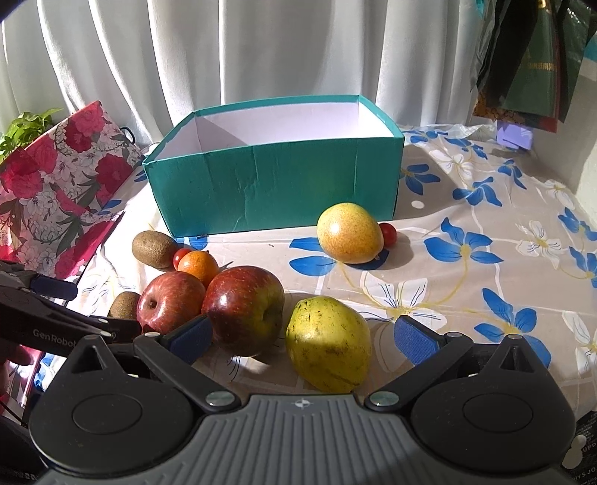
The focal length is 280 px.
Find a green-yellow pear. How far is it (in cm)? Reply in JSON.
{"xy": [328, 343], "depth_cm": 16.7}
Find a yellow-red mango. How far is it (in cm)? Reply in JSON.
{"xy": [349, 232], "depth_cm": 25.3}
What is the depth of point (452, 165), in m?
0.435
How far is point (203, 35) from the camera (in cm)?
41.4
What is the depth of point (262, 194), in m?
0.295
